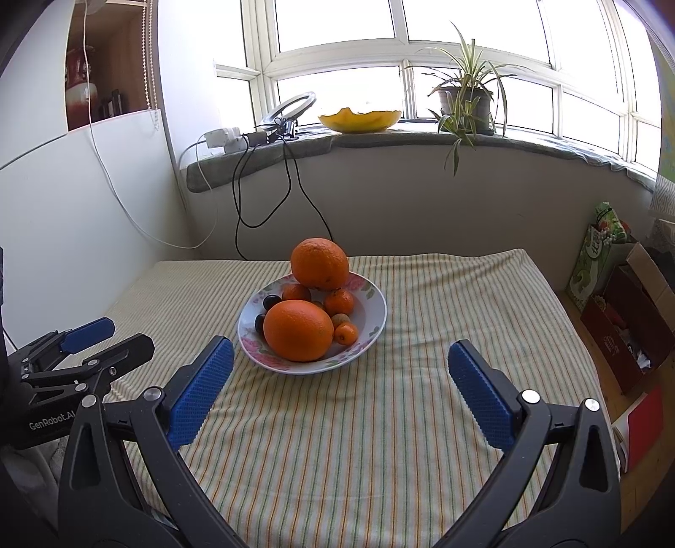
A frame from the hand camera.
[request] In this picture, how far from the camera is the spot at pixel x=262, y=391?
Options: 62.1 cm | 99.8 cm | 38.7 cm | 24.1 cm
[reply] 24.1 cm
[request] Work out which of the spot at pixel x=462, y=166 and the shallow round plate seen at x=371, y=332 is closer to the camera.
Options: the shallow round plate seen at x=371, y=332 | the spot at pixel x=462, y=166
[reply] the shallow round plate seen at x=371, y=332
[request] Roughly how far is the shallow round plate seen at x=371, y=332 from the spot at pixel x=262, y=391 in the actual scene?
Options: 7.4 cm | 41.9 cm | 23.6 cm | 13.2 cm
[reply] 13.2 cm
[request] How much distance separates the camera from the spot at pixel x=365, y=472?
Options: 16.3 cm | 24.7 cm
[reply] 16.3 cm
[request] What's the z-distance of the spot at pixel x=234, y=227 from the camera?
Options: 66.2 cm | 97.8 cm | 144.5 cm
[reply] 66.2 cm
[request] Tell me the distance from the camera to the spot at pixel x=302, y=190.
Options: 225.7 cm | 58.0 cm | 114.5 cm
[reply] 58.0 cm
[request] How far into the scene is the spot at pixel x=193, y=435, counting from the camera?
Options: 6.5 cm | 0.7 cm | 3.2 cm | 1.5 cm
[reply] 6.5 cm
